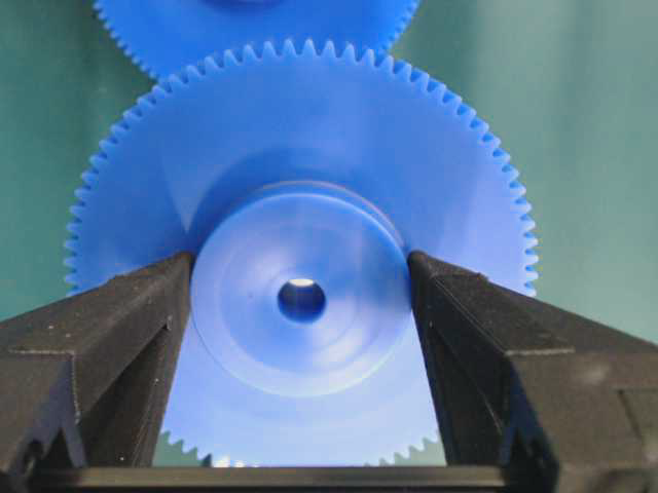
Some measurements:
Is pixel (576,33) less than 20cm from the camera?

No.

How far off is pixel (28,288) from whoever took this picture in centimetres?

34.3

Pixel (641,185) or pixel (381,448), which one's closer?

pixel (381,448)

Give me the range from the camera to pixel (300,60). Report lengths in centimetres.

16.0

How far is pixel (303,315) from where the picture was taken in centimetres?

16.4

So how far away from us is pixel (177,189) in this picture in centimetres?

16.6

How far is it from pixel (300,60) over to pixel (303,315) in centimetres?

6.3

